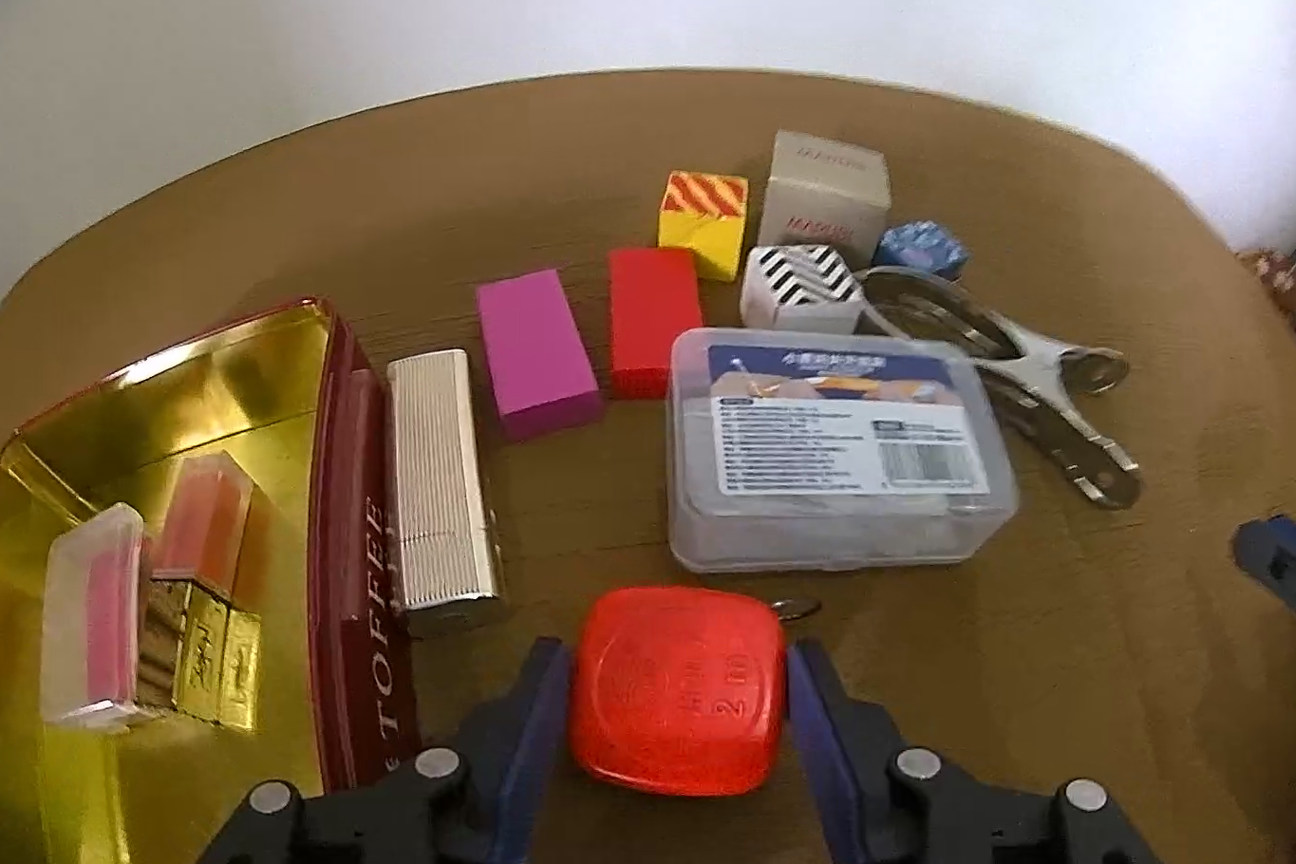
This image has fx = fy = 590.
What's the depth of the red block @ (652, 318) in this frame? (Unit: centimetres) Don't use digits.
Eighteen centimetres
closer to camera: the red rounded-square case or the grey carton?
The red rounded-square case
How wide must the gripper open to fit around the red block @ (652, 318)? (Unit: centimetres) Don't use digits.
Three centimetres
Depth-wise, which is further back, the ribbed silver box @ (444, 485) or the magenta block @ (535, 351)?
The magenta block
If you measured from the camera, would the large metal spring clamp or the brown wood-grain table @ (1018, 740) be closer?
The brown wood-grain table
